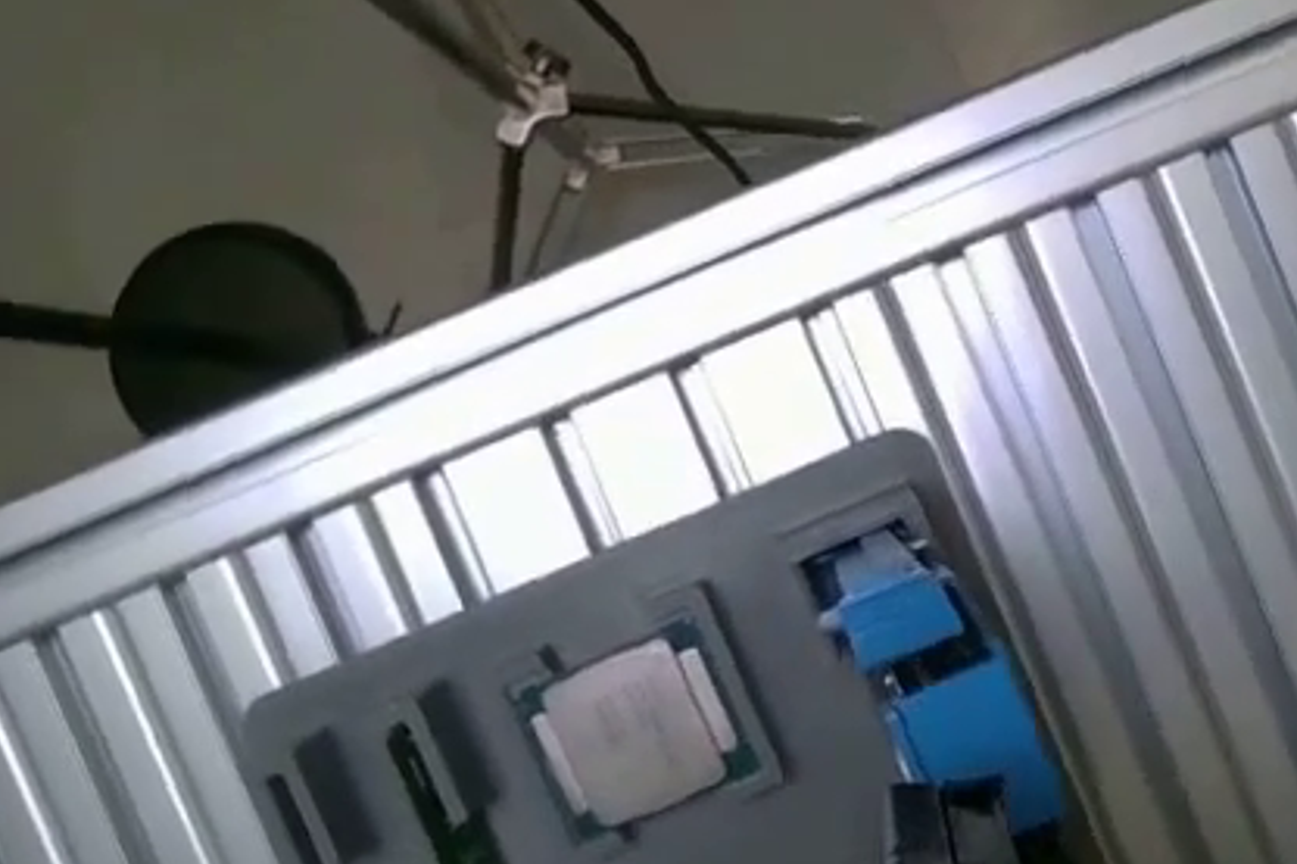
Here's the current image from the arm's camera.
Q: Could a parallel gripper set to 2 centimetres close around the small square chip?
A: No.
